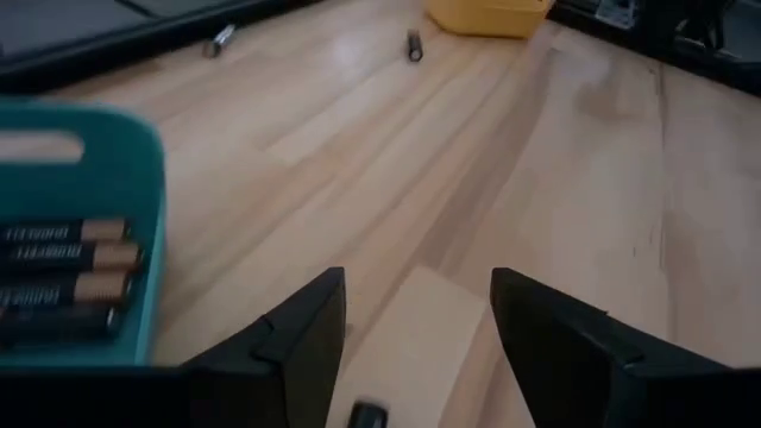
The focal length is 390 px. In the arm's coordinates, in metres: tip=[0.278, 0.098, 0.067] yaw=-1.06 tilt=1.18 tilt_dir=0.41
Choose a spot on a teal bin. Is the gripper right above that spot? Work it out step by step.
Teal bin: at (107, 186)
Going straight down, the gripper lands at: (370, 389)
Error right in the picture: about -0.119 m
Error up in the picture: about 0.059 m
Picture right, in the arm's axes = (cos(yaw), sin(yaw)) = (cos(-1.06), sin(-1.06)) = (0.489, -0.872)
Picture up, in the arm's axes = (-sin(yaw), cos(yaw)) = (0.872, 0.489)
Move = error right * picture right + error up * picture up = -0.119 * (0.489, -0.872) + 0.059 * (0.872, 0.489) = (-0.007, 0.133) m
New position = tip + move = (0.278, 0.098) + (-0.007, 0.133) = (0.271, 0.231) m
Length of the move = sqrt((-0.007)^2 + 0.133^2) = 0.133 m
Lined up (within 0.02 m)? 0.133 >= 0.02, so no
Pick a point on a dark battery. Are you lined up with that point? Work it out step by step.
Dark battery: at (86, 321)
Going straight down, the gripper lands at: (370, 389)
Error right in the picture: about -0.110 m
Error up in the picture: about 0.011 m
Picture right, in the arm's axes = (cos(yaw), sin(yaw)) = (cos(-1.06), sin(-1.06)) = (0.489, -0.872)
Picture up, in the arm's axes = (-sin(yaw), cos(yaw)) = (0.872, 0.489)
Move = error right * picture right + error up * picture up = -0.110 * (0.489, -0.872) + 0.011 * (0.872, 0.489) = (-0.044, 0.101) m
New position = tip + move = (0.278, 0.098) + (-0.044, 0.101) = (0.234, 0.199) m
Length of the move = sqrt((-0.044)^2 + 0.101^2) = 0.110 m
Lined up (within 0.02 m)? 0.110 >= 0.02, so no
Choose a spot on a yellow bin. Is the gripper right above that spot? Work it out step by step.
Yellow bin: at (460, 21)
Going straight down, the gripper lands at: (370, 389)
Error right in the picture: about 0.086 m
Error up in the picture: about 0.401 m
Picture right, in the arm's axes = (cos(yaw), sin(yaw)) = (cos(-1.06), sin(-1.06)) = (0.489, -0.872)
Picture up, in the arm's axes = (-sin(yaw), cos(yaw)) = (0.872, 0.489)
Move = error right * picture right + error up * picture up = 0.086 * (0.489, -0.872) + 0.401 * (0.872, 0.489) = (0.392, 0.121) m
New position = tip + move = (0.278, 0.098) + (0.392, 0.121) = (0.670, 0.219) m
Length of the move = sqrt(0.392^2 + 0.121^2) = 0.410 m
Lined up (within 0.02 m)? 0.410 >= 0.02, so no
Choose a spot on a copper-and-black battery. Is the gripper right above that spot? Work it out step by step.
Copper-and-black battery: at (43, 256)
Going straight down, the gripper lands at: (370, 389)
Error right in the picture: about -0.135 m
Error up in the picture: about 0.032 m
Picture right, in the arm's axes = (cos(yaw), sin(yaw)) = (cos(-1.06), sin(-1.06)) = (0.489, -0.872)
Picture up, in the arm's axes = (-sin(yaw), cos(yaw)) = (0.872, 0.489)
Move = error right * picture right + error up * picture up = -0.135 * (0.489, -0.872) + 0.032 * (0.872, 0.489) = (-0.038, 0.133) m
New position = tip + move = (0.278, 0.098) + (-0.038, 0.133) = (0.240, 0.231) m
Length of the move = sqrt((-0.038)^2 + 0.133^2) = 0.138 m
Lined up (within 0.02 m)? 0.138 >= 0.02, so no
